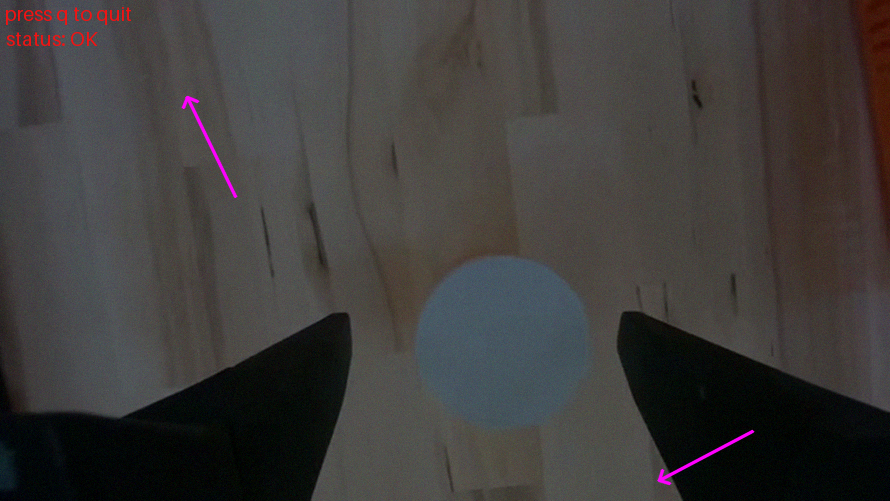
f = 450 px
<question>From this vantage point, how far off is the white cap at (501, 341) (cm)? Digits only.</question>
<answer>11</answer>
